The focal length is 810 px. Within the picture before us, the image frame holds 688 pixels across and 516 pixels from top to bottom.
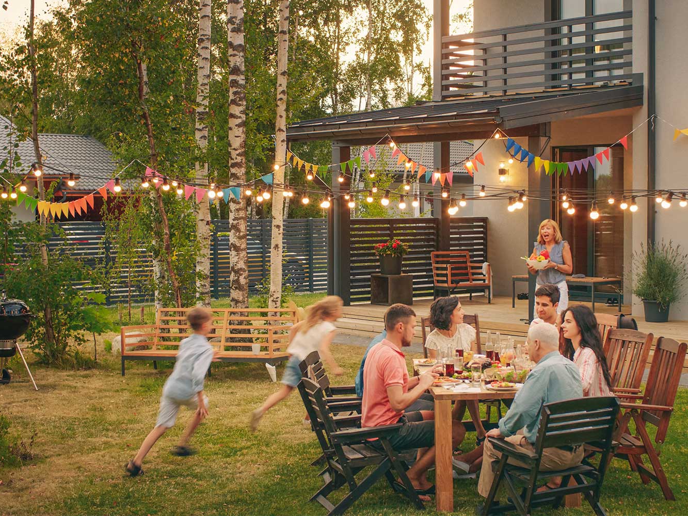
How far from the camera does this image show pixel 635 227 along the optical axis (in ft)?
41.4

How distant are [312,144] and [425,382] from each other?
23.4m

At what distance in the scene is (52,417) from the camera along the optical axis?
824 cm

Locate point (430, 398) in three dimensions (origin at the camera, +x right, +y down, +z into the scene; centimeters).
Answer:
(70, 113, 647)

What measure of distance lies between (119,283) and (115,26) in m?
5.38

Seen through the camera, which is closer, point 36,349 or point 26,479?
point 26,479

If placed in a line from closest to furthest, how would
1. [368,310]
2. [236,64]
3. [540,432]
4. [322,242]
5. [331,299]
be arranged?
[540,432], [331,299], [236,64], [368,310], [322,242]

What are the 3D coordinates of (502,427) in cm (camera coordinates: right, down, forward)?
(99, 105, 499)

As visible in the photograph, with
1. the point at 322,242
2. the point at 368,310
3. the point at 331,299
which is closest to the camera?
the point at 331,299

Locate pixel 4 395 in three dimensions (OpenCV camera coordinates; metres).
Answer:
(-3.88, 1.57, 9.24)

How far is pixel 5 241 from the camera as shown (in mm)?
10617

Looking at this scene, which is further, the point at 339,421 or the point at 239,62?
the point at 239,62

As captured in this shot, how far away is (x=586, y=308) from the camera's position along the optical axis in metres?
5.49

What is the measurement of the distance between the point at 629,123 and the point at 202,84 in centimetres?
715

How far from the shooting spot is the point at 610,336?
6715 mm

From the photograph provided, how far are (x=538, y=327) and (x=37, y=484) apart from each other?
385 centimetres

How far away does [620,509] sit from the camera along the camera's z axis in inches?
207

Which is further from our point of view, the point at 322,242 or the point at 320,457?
the point at 322,242

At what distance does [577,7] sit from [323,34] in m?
15.0

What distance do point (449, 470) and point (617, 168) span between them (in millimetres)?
10254

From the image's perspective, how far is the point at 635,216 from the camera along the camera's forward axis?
41.5 ft

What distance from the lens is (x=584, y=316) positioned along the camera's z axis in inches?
215

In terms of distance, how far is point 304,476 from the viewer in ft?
20.3
